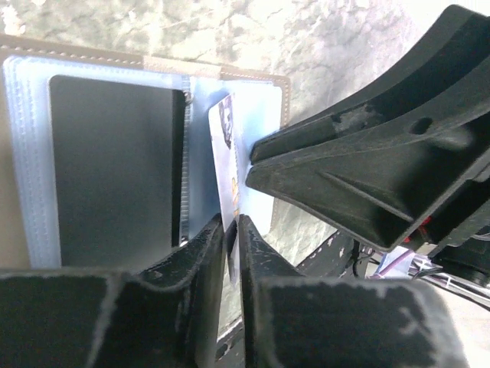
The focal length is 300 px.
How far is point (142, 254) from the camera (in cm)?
14.3
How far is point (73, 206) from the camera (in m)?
0.12
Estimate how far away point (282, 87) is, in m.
0.19
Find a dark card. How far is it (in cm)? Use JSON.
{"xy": [118, 132], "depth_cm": 12.1}
